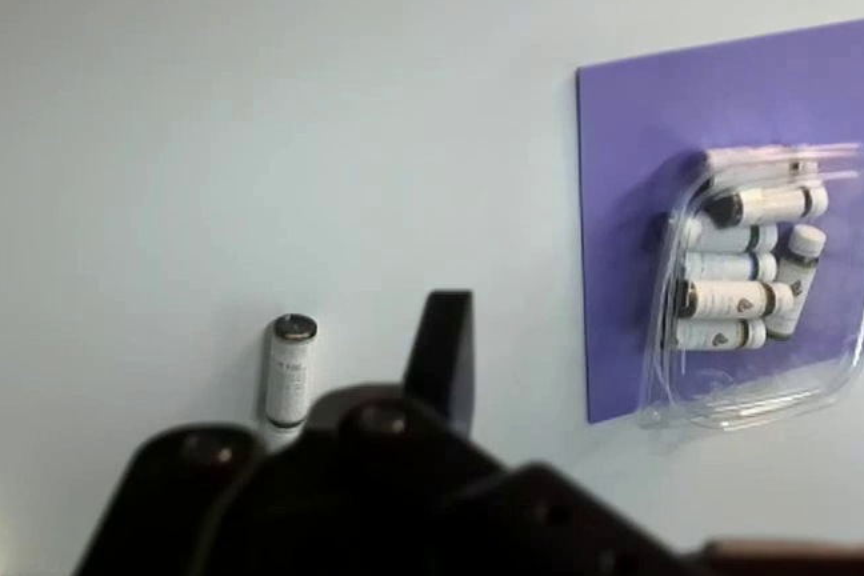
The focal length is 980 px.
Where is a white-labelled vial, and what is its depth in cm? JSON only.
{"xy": [798, 266], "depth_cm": 63.9}
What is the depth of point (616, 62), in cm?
54.8
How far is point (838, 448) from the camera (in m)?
0.766
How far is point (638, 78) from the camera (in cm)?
55.7
